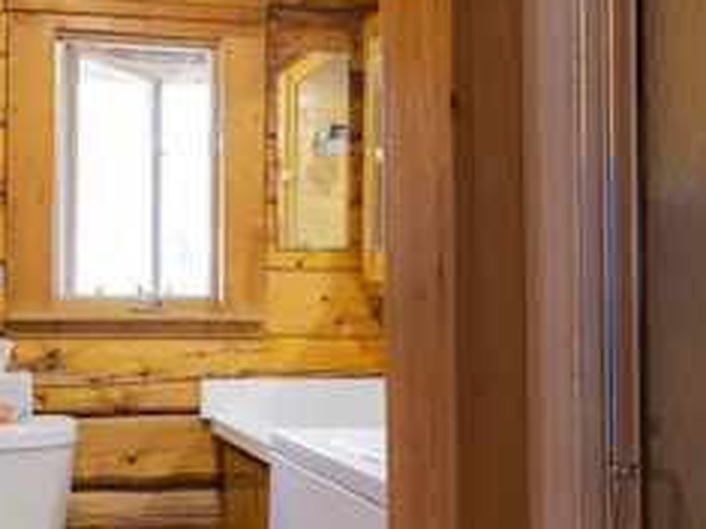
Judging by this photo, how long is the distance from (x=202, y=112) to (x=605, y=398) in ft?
6.04

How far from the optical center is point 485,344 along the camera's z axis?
0.81 m

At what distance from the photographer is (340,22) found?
2.60 metres

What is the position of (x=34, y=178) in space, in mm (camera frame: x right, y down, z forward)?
(-865, -236, 2121)

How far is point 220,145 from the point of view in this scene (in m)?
2.39

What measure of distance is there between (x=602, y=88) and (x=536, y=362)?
0.81ft

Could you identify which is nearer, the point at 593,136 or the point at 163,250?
the point at 593,136

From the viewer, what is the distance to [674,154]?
2.55ft

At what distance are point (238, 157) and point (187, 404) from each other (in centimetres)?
73

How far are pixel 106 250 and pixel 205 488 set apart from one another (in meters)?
0.74

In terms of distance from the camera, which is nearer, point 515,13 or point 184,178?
point 515,13

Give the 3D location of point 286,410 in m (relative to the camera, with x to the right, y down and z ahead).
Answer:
(-0.21, 0.42, 2.43)

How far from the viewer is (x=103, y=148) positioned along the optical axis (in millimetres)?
2315

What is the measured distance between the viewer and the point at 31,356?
83.7 inches

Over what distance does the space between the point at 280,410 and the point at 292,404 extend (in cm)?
4

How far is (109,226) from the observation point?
2.32 metres

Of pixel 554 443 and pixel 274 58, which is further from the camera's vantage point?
pixel 274 58

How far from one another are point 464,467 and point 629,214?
26cm

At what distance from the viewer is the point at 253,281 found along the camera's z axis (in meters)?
2.41

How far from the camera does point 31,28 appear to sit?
2.14 m

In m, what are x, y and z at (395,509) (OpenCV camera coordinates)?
(0.03, 0.26, 0.91)
